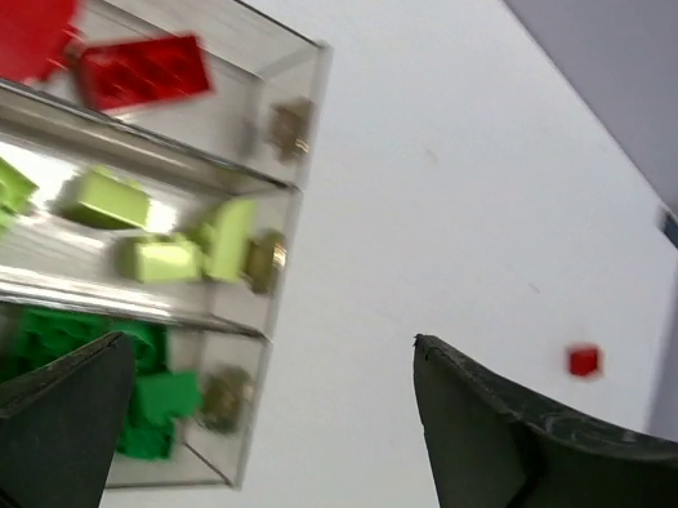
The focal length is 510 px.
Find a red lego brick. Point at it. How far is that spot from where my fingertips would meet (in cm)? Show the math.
Where the fingertips would meet: at (271, 345), depth ~ 14.9 cm
Red lego brick: at (128, 74), depth ~ 25.3 cm
Forward = object depth - fingertip depth = 25.3 - 14.9 = 10.4 cm
Right of the fingertips ~ -7.6 cm
Down from the fingertips ~ -12.4 cm
Total distance = sqrt(forward**2 + right**2 + down**2) = sqrt(10.4**2 + (-7.6)**2 + (-12.4)**2) = 17.9 cm
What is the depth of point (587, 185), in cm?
57.5
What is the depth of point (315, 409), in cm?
36.9
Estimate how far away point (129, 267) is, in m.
0.264
